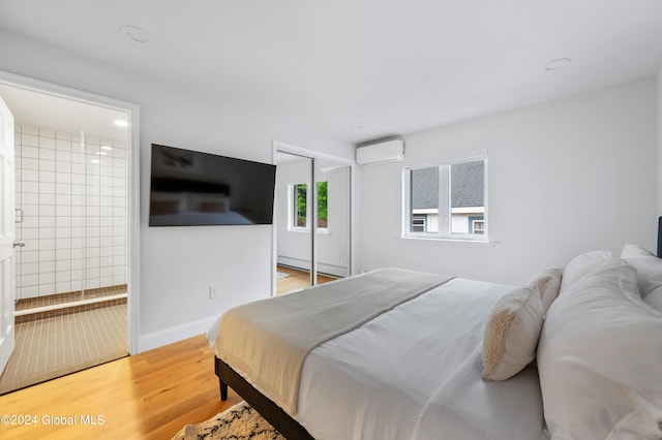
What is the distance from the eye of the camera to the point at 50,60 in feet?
6.72

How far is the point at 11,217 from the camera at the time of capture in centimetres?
231

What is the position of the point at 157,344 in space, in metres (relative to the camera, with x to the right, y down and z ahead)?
(-1.59, 1.14, 2.54)

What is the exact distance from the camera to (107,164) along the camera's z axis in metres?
4.15

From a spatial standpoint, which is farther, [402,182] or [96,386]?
[402,182]

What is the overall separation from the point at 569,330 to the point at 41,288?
5.37 meters

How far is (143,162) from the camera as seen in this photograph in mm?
2477

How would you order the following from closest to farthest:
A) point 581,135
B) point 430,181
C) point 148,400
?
point 148,400
point 581,135
point 430,181

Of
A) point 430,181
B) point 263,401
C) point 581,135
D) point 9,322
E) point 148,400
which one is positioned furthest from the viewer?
point 430,181

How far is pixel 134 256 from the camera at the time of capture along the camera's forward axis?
241cm

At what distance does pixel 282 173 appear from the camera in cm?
582

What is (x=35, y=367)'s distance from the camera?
2.18 m

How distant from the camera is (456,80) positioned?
2.56 m

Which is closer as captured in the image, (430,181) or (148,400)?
(148,400)

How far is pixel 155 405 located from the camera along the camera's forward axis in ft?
5.87

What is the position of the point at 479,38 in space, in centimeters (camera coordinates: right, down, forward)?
(105, -129, 196)

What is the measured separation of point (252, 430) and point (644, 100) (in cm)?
413

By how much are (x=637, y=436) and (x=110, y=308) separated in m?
4.78

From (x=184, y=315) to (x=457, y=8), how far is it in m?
3.32

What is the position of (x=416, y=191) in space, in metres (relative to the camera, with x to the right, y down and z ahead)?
(1.31, -0.44, 4.24)

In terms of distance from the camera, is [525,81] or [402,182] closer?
[525,81]

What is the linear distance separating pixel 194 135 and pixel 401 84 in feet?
6.92

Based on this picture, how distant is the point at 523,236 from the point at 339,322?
9.13 feet
